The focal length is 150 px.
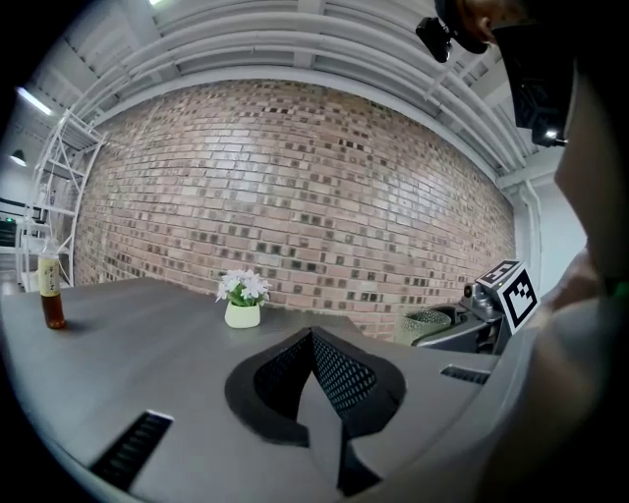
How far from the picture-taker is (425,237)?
2.737 feet

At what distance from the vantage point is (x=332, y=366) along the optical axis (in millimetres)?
73

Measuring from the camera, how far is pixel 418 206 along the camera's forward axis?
83.6 centimetres

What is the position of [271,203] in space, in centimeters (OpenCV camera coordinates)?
(-21.1, -23.2, 71.5)

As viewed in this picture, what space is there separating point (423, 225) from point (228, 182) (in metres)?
1.195

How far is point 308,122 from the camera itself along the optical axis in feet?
2.491

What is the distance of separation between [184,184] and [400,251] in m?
1.322

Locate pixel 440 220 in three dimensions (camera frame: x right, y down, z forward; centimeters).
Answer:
(91.4, -21.0, 86.3)

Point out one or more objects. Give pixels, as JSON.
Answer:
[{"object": "cup", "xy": [425, 324]}, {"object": "small brown bottle", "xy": [52, 300]}]

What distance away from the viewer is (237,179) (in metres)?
0.693

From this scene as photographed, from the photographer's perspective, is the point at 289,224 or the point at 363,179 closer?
the point at 289,224

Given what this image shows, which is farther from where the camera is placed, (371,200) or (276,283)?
(371,200)

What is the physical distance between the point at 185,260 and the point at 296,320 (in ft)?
2.151

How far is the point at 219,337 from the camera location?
1.163ft

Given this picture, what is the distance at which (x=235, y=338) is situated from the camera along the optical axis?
377 millimetres

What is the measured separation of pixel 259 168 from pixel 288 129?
1.057ft

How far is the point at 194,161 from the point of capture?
0.657 metres

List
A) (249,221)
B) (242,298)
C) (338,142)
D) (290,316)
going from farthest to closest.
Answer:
(338,142), (249,221), (290,316), (242,298)
